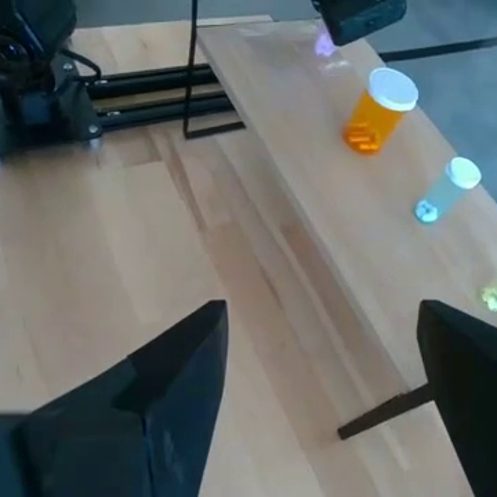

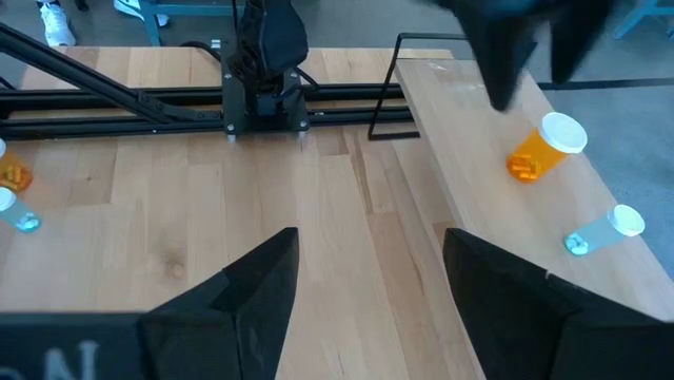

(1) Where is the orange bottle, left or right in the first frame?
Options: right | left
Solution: right
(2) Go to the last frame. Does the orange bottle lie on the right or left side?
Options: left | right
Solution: right
